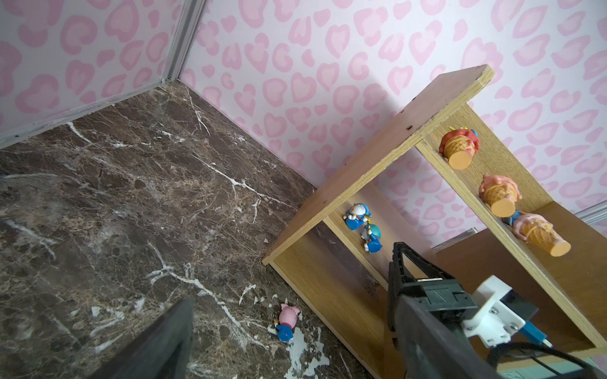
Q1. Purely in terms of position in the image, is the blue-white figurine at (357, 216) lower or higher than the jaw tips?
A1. Higher.

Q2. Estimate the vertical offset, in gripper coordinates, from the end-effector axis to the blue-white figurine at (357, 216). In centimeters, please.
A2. 9.8 cm down.

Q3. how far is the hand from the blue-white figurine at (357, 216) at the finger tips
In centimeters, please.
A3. 25.4 cm.

